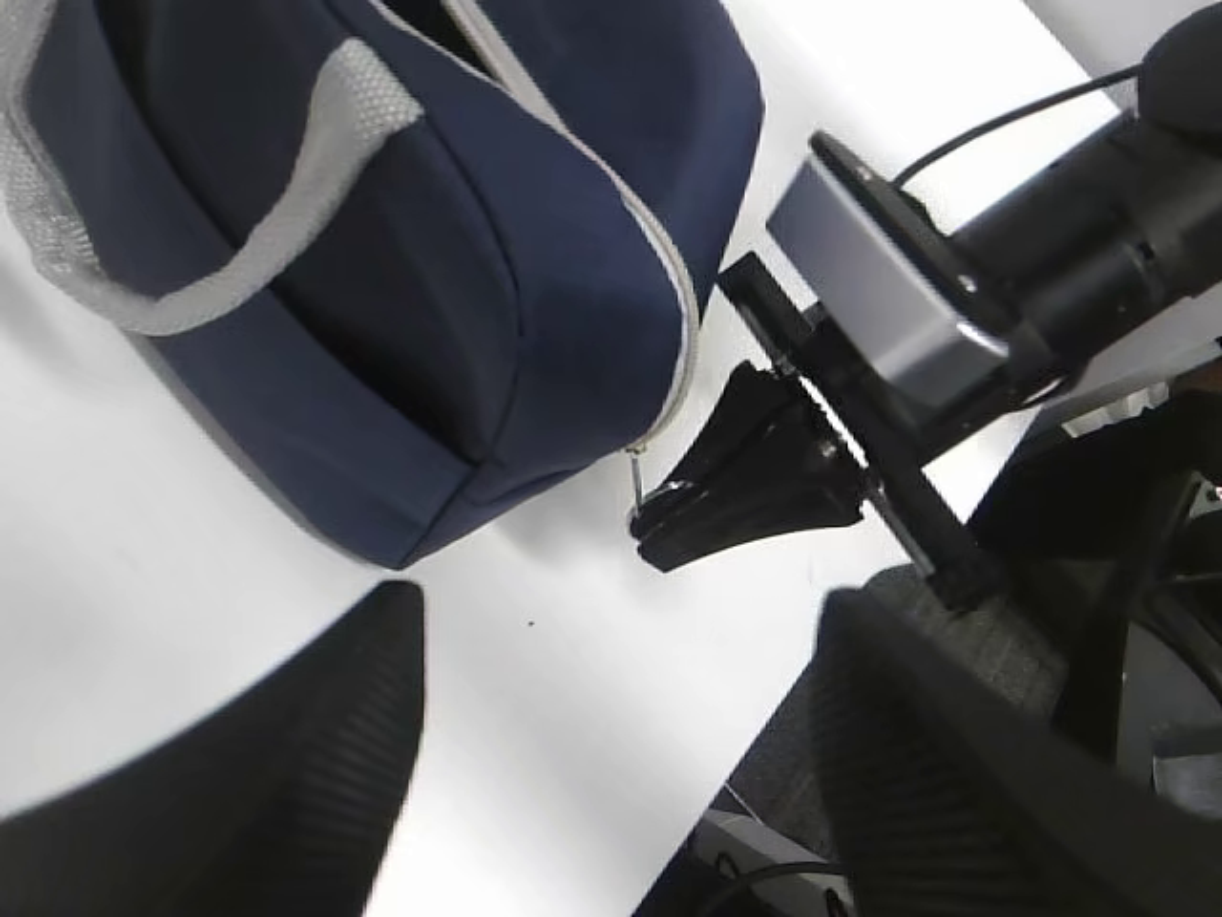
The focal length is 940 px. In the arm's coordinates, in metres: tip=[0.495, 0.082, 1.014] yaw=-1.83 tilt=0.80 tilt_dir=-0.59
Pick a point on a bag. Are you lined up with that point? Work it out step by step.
Bag: at (440, 287)
Going straight down, the gripper lands at: (404, 750)
Offset right in the image ≈ -0.020 m (measured parallel to the ground, though from here the point appears right of the landing spot)
Offset up in the image ≈ 0.088 m
Image right, in the arm's axes = (cos(yaw), sin(yaw)) = (cos(-1.83), sin(-1.83)) = (-0.256, -0.967)
Image up, in the arm's axes = (-sin(yaw), cos(yaw)) = (0.967, -0.256)
Move = offset right · image right + offset up · image up = -0.020 · (-0.256, -0.967) + 0.088 · (0.967, -0.256) = (0.090, -0.003) m
Goal = tip + move = (0.495, 0.082) + (0.090, -0.003) = (0.585, 0.079) m
Distance to move = √(0.090² + (-0.003)²) = 0.090 m
Lined up (within 0.02 m)? 0.090 ≥ 0.02, so no
